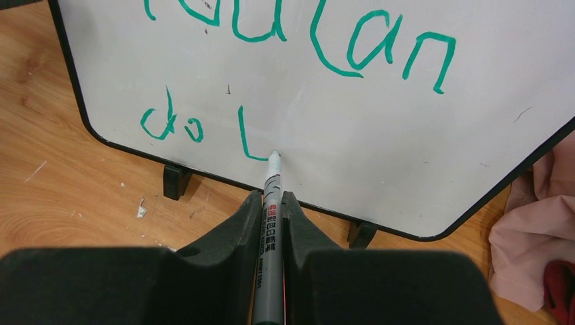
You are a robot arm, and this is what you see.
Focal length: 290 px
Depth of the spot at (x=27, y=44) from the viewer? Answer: 10.4 in from the camera.
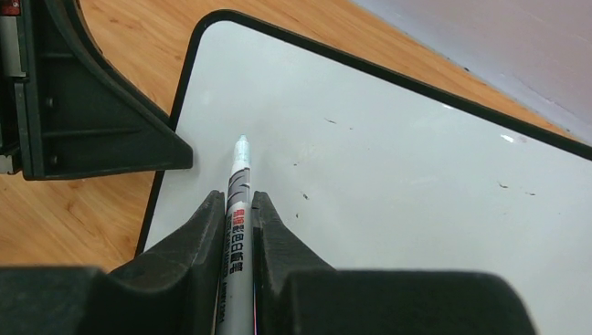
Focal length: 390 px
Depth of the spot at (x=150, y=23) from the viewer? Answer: 17.7 in from the camera.
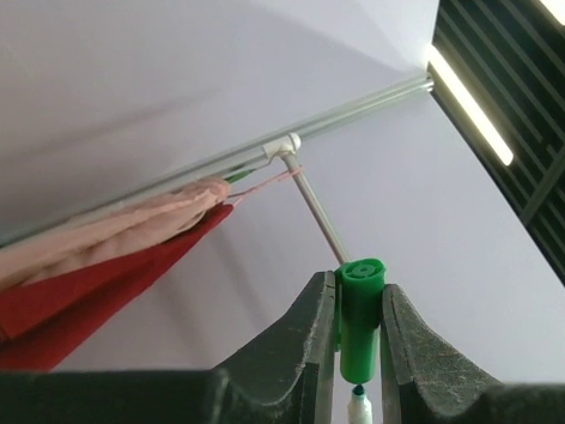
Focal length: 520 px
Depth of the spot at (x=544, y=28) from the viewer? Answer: 100.4 in from the camera.
